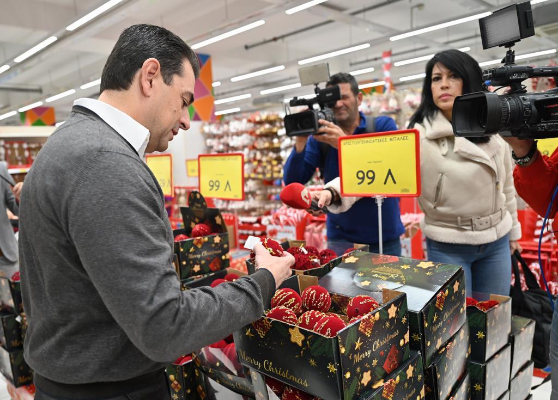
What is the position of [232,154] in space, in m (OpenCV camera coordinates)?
(-0.26, -0.26, 2.44)

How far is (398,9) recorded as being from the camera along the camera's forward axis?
30.6 ft

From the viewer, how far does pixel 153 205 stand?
2.58 feet

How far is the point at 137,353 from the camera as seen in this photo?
880 mm

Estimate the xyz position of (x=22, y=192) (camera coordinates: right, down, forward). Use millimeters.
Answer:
(-525, -14, 866)

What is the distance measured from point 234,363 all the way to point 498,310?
78 cm

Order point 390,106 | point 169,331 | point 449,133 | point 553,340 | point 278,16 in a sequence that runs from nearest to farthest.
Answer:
point 169,331, point 553,340, point 449,133, point 390,106, point 278,16

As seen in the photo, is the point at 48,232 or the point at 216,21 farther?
the point at 216,21

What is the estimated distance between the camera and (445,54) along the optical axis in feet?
5.94

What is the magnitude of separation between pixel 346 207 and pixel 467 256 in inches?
22.2

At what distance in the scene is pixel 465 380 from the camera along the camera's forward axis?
1196mm

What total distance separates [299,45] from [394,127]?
35.0ft

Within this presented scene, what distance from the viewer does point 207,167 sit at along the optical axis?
2.59 m

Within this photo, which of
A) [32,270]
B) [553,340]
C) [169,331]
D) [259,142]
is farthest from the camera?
[259,142]

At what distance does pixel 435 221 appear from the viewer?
1.91m

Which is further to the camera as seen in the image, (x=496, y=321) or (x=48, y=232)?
(x=496, y=321)

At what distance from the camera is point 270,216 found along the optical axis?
213 inches

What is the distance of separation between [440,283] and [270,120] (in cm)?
551

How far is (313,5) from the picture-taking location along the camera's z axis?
20.8 ft

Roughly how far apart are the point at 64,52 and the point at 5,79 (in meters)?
1.73

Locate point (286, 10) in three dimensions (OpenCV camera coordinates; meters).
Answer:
(0.11, -2.89, 6.45)

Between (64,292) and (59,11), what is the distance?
357 inches

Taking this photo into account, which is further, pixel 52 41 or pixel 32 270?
pixel 52 41
